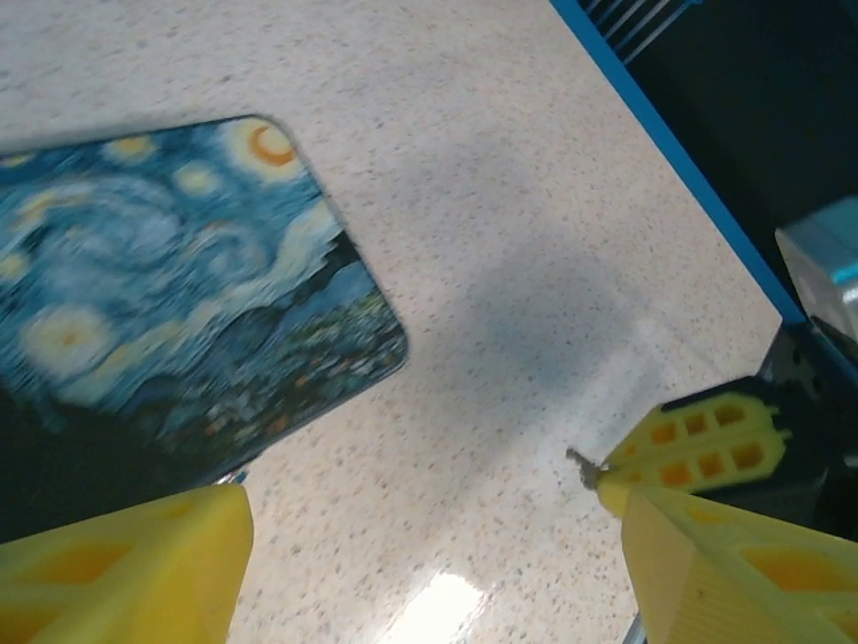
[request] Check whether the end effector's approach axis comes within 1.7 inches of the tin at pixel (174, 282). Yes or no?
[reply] No
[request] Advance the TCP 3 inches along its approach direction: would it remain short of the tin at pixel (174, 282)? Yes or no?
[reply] Yes
